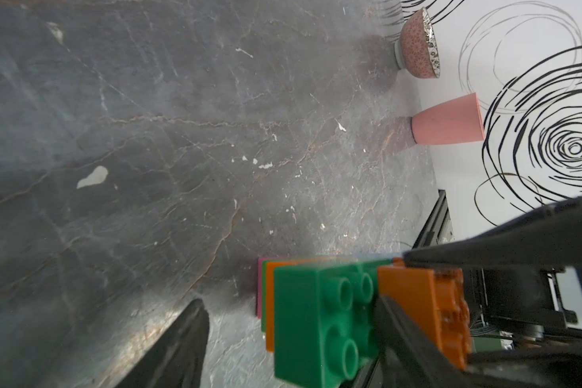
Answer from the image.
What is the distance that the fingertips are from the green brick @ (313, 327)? The fingertips are 1.5 cm from the green brick @ (313, 327).
